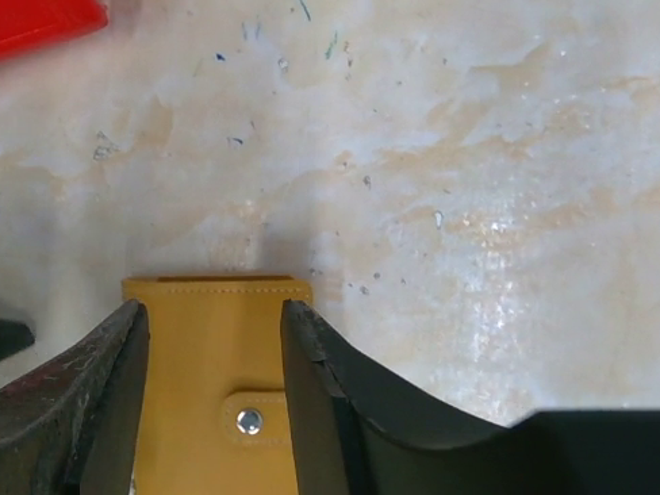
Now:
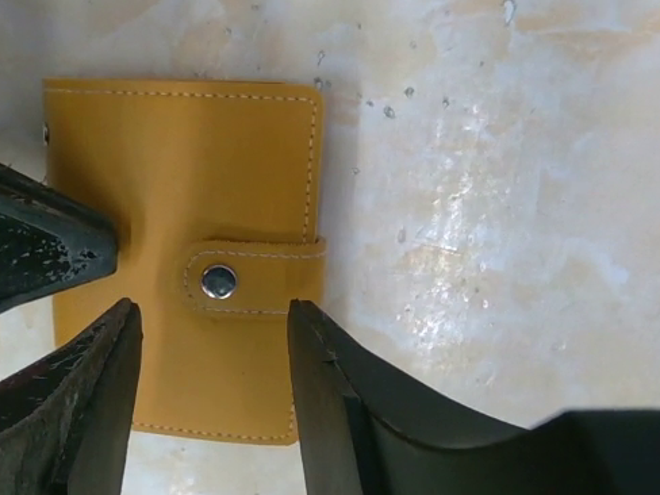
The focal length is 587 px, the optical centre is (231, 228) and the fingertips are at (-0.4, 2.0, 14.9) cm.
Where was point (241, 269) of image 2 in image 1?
[265, 411]
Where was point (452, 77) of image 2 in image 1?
[405, 265]
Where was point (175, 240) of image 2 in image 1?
[218, 393]
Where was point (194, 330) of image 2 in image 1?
[232, 458]
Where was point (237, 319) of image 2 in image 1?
[263, 448]
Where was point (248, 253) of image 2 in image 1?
[269, 399]
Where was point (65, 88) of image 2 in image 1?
[136, 288]
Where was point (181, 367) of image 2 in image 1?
[227, 486]
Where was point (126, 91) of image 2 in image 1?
[176, 289]
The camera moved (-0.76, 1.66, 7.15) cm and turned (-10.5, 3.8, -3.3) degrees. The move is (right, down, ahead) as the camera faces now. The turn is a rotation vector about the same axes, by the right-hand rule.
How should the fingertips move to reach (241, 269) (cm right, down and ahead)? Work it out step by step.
Same point in image 1: (265, 411)
Lens distortion: small
With the camera's turn undone = (265, 411) rotated by (10.5, -3.8, 3.3) degrees = (218, 299)
Disparity in y = 299 − 269 = 30 px
Pixels from centre = 299 − 228 = 71 px
Depth = (focal length × move down − pixels from centre × move ahead) ÷ disparity = (587 × 1.66 − 71 × 7.15) ÷ 30 = (974.42 − 507.65) ÷ 30 = 466.77 ÷ 30 = 15.6 cm
Right of the camera = (x − centre x) × depth ÷ focal length = (241 − 231) × 15.6 ÷ 587 = 0.3 cm
Down from the camera = (y − centre y) × depth ÷ focal length = (269 − 228) × 15.6 ÷ 587 = 1.1 cm
From the fingertips = (right, down, depth) − fingertips = (0.3, 1.1, 15.6) − (-0.4, 2.0, 14.9) = (0.7, -0.9, 0.7) cm
Between the fingers? maybe
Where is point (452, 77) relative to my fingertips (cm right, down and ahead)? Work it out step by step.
Same point in image 1: (405, 265)
Lens distortion: small
With the camera's turn undone = (405, 265) rotated by (10.5, -3.8, 3.3) degrees = (365, 166)
Disparity in y = 166 − 77 = 89 px
Pixels from centre = 166 − 228 = -62 px
Depth = (focal length × move down − pixels from centre × move ahead) ÷ disparity = (587 × 1.66 − (-62) × 7.15) ÷ 89 = (974.42 − (-443.3)) ÷ 89 = 1417.72 ÷ 89 = 15.9 cm
Right of the camera = (x − centre x) × depth ÷ focal length = (452 − 231) × 15.9 ÷ 587 = 6.0 cm
Down from the camera = (y − centre y) × depth ÷ focal length = (77 − 228) × 15.9 ÷ 587 = -4.1 cm
From the fingertips = (right, down, depth) − fingertips = (6.0, -4.1, 15.9) − (-0.4, 2.0, 14.9) = (6.4, -6.1, 1.0) cm
Between the fingers? no
